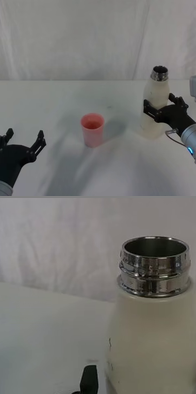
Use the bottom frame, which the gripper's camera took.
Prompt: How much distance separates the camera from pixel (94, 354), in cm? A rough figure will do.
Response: 40 centimeters.

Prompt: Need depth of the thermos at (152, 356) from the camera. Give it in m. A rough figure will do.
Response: 0.14 meters.

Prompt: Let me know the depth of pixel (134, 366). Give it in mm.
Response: 149 millimeters.

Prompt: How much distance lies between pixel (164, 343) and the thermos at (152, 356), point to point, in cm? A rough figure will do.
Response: 1 centimeter.

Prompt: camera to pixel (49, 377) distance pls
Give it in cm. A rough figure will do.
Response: 38 centimeters.

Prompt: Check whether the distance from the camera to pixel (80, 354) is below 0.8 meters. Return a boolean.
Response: True

